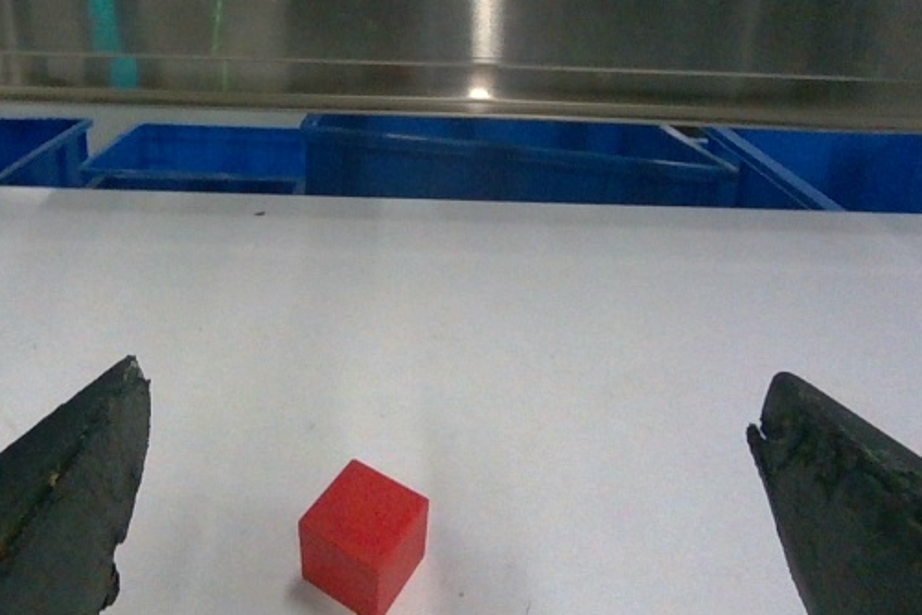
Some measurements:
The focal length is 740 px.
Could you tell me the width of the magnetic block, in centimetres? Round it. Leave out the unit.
5
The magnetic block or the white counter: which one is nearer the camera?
magnetic block
